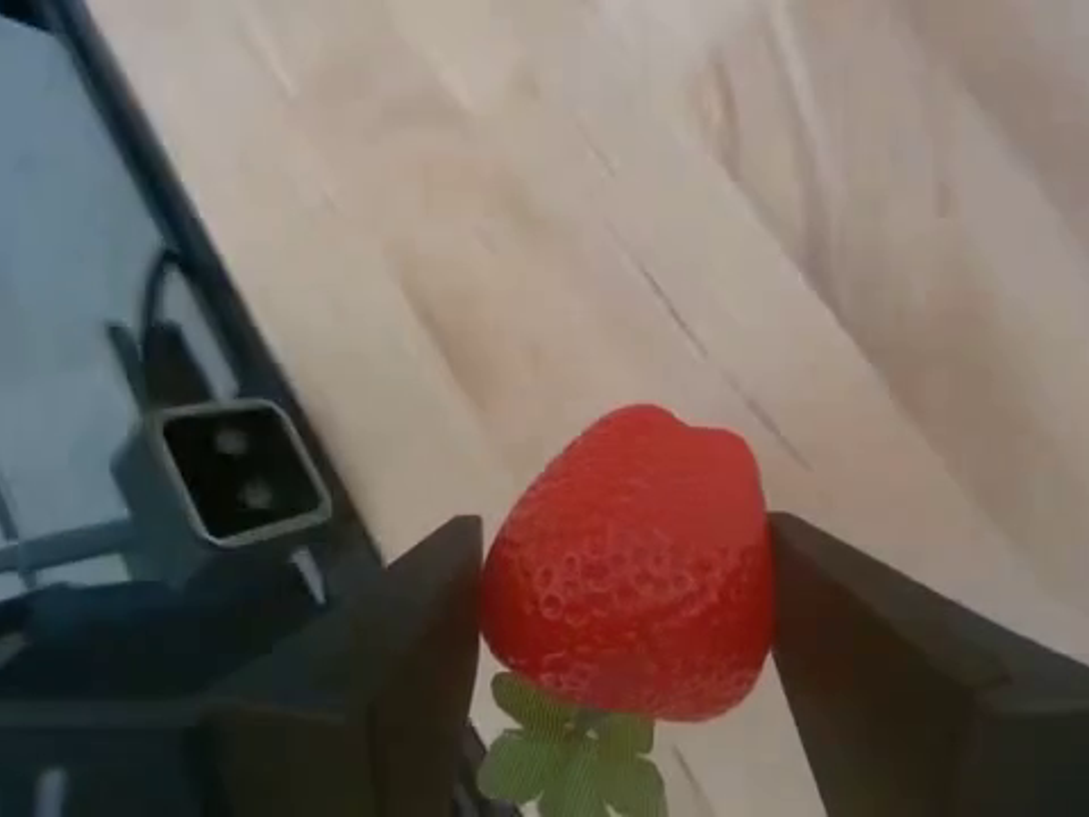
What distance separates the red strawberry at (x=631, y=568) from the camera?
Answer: around 9.1cm
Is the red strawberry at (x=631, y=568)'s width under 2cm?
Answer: nope
